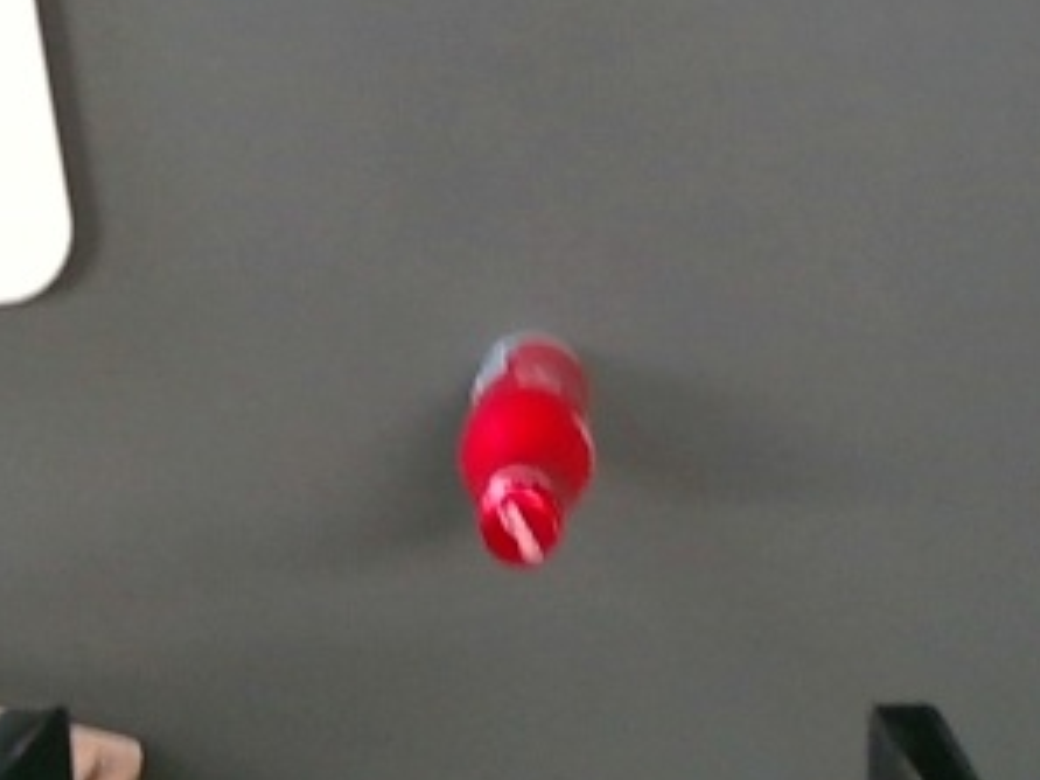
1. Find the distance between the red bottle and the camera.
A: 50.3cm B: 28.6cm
A
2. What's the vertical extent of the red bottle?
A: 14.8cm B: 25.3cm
A
